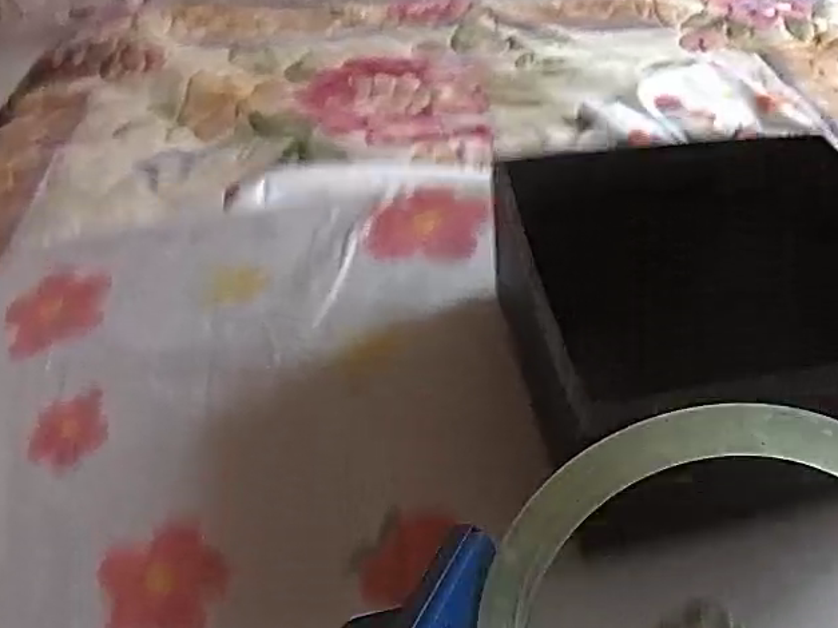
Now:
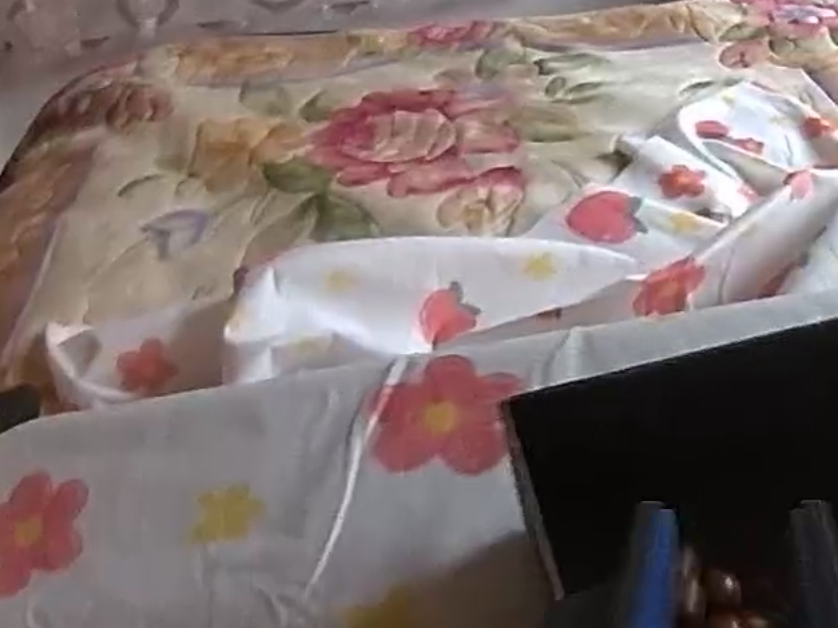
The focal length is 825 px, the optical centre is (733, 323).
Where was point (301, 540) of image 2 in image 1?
[301, 302]
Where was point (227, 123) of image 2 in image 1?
[217, 77]
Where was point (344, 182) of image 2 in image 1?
[325, 131]
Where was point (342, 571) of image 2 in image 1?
[334, 323]
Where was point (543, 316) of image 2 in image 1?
hidden
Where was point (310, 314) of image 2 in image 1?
hidden
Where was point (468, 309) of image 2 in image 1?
hidden
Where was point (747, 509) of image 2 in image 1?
[674, 285]
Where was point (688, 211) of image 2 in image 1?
hidden
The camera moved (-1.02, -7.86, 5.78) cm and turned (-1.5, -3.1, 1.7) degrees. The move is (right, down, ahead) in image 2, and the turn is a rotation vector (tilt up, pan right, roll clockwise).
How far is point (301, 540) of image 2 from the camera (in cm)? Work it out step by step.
Match in image 1: (301, 302)
Lens distortion: too large to triangulate
Estimated depth ≈ 22.9 cm
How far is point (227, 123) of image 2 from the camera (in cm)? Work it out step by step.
Match in image 1: (217, 77)
Lens distortion: too large to triangulate
Estimated depth ≈ 88.7 cm
